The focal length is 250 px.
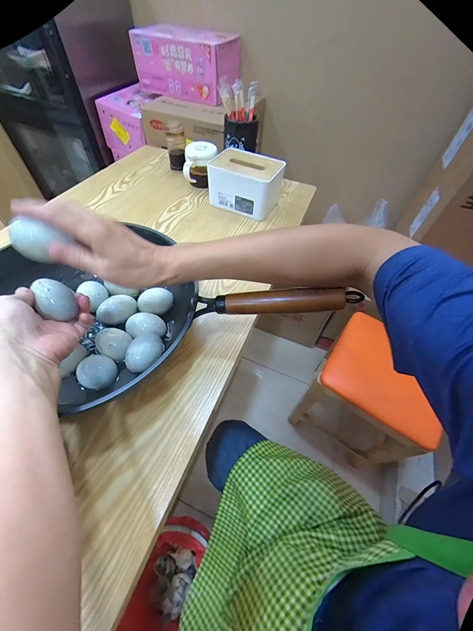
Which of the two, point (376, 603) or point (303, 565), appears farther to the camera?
point (303, 565)

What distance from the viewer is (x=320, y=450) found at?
1005 mm

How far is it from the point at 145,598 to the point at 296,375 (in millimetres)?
861

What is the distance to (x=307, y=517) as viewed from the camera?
1.415 ft

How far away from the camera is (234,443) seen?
52.9cm

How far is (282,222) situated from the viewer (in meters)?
0.616

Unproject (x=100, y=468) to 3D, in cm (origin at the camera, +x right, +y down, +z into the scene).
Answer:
(-16.6, 18.6, 30.7)

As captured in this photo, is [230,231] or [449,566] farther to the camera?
[230,231]

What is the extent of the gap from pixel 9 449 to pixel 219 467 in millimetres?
438

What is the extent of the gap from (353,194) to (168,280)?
0.954 meters

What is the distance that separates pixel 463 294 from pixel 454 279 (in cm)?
2.1

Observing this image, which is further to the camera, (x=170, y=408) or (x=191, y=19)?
(x=191, y=19)

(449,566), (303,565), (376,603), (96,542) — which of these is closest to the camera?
(449,566)

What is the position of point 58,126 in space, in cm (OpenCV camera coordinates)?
(-80.1, -85.3, 113.8)

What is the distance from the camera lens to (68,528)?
6.63 inches

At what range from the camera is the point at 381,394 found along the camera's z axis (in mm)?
640

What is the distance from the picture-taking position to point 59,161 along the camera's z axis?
4.013 ft

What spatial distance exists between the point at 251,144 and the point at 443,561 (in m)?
0.774

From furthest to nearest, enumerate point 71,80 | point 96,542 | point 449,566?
point 71,80 > point 96,542 > point 449,566

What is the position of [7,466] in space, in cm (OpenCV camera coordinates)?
(-15.4, 10.2, 17.0)

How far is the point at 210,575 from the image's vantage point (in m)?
0.496

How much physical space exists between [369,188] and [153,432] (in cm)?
98.5

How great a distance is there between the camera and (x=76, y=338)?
30.2 centimetres
